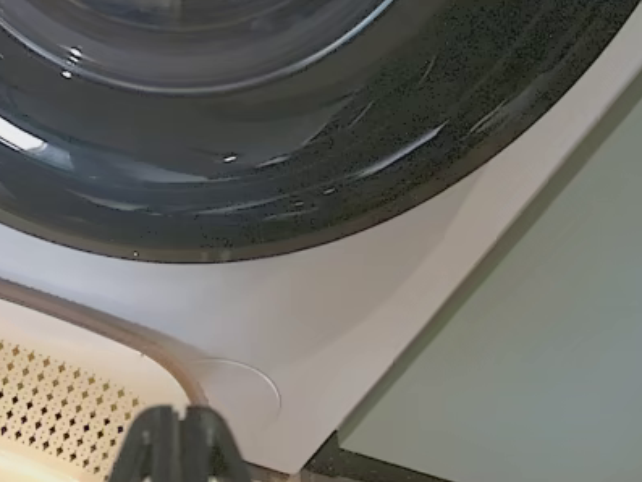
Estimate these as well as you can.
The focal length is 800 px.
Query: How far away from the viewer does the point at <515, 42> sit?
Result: 0.442 m
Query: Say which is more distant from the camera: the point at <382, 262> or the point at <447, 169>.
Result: the point at <382, 262>
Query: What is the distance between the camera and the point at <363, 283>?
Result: 0.585 m
